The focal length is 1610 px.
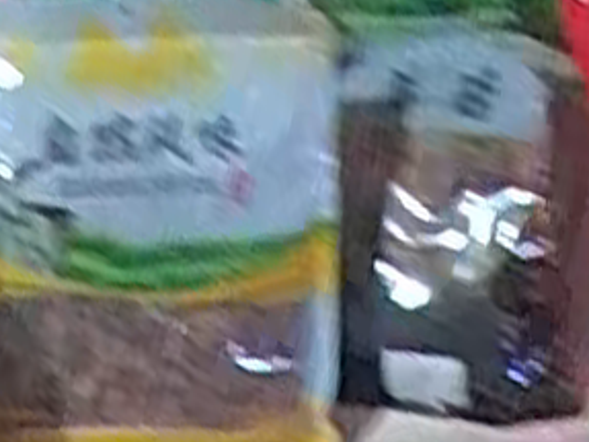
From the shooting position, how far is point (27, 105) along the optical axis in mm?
1067

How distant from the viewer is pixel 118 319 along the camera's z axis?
1046mm

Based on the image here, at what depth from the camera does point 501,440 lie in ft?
3.44

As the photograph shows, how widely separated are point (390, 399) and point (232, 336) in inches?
5.90

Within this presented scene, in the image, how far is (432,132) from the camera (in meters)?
1.20

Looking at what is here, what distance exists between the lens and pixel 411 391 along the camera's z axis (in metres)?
1.11

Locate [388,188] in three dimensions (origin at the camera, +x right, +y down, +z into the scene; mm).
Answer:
(66, -23, 1123)

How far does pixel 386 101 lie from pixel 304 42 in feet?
0.40

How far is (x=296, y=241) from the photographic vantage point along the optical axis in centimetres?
108.6

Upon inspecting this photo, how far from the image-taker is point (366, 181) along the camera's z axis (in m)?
1.14

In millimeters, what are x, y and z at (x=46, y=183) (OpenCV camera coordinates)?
(-164, -24, 1076)

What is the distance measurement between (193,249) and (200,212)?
2.6cm

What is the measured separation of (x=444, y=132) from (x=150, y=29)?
0.24 m

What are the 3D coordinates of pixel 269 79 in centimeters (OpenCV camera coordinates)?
(-1.6, -9.4, 107.4)

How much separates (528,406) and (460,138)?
21.1 cm

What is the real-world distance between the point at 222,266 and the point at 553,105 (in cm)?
26.1

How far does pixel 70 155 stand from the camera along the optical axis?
1.07 meters

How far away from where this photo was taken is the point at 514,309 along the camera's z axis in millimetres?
1122
